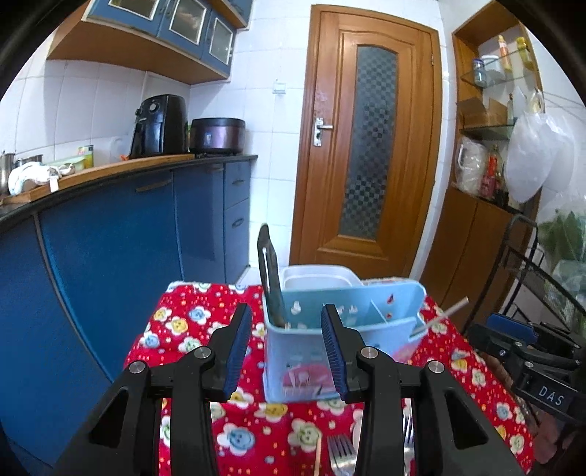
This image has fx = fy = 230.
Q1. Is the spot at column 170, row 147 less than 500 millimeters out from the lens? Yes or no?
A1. no

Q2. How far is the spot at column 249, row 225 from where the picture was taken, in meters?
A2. 1.497 meters

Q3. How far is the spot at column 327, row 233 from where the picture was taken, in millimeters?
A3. 1445 millimeters

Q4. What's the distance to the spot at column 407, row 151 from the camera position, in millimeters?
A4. 1137 millimeters

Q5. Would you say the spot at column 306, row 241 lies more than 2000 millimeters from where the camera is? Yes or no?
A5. no

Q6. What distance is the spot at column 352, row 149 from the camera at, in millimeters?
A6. 1204 millimeters

